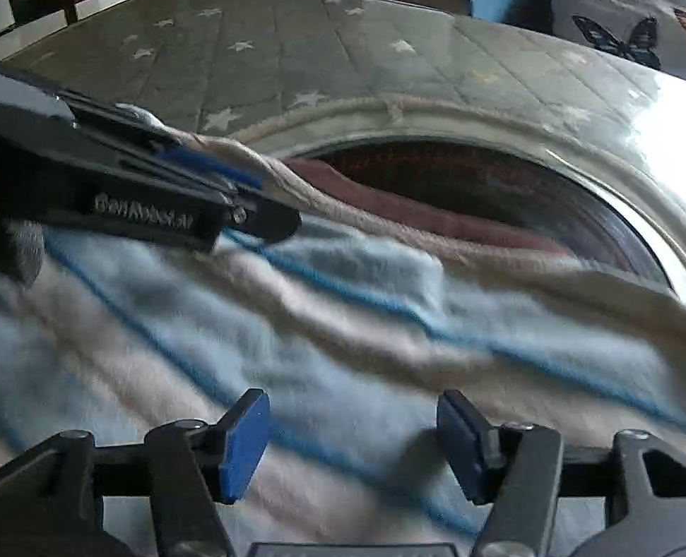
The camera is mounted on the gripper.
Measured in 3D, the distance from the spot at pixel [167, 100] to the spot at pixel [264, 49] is 106 mm.
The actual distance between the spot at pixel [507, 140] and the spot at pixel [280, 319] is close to 179 mm.
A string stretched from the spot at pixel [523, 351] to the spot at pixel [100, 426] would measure 155 mm.
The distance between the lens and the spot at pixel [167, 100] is 351 mm.
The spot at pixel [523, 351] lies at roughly 185 mm from the camera.
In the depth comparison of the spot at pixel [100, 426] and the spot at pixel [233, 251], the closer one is the spot at pixel [100, 426].
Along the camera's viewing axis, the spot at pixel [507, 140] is 292 mm out.
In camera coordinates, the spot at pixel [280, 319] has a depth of 202 mm.
